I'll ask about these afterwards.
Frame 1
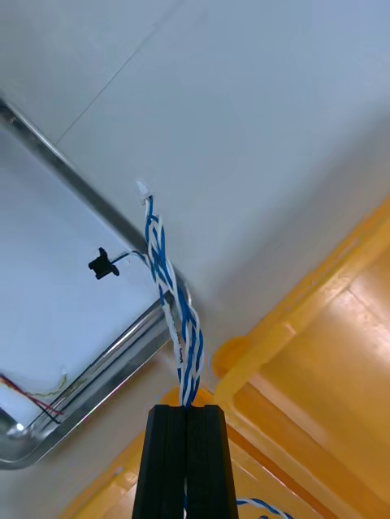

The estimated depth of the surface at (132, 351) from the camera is 11.5 in.
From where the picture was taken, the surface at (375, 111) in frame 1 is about 11.1 in away.
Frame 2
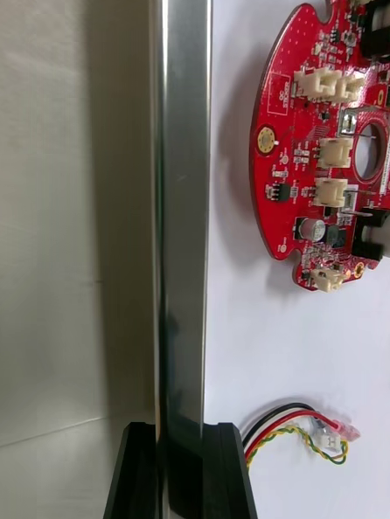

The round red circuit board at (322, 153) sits 4.6 in from the camera.
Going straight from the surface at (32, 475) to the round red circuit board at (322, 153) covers 5.4 in.
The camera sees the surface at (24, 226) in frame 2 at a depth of 3.3 in.
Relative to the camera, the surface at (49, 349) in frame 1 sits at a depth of 12.2 in.
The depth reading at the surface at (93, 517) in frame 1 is 10.5 in.
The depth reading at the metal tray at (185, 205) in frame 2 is 2.8 in.
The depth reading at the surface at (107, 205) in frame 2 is 3.7 in.
